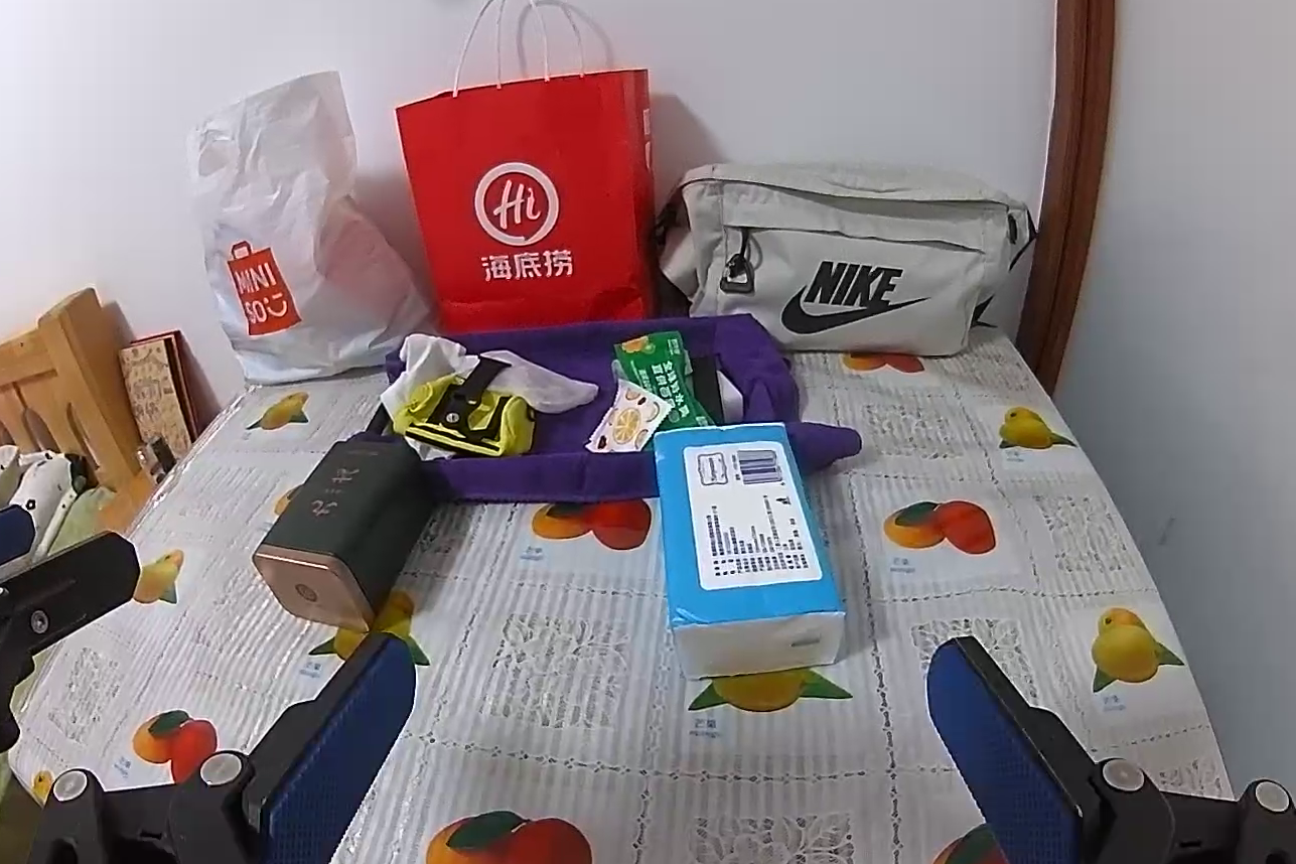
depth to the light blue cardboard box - 30.7 cm
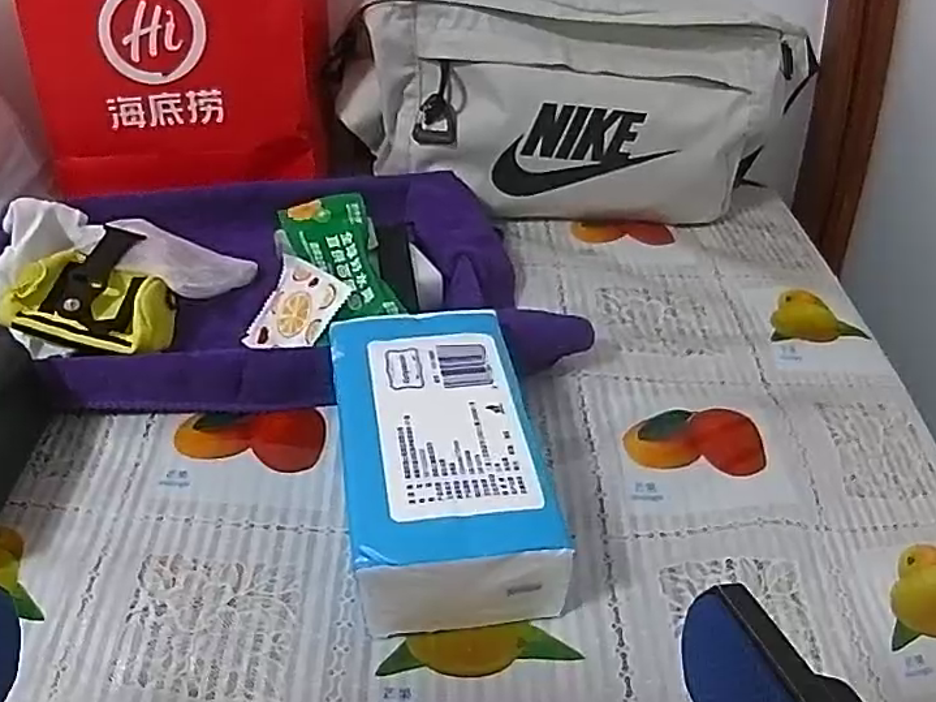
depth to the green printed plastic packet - 50.1 cm
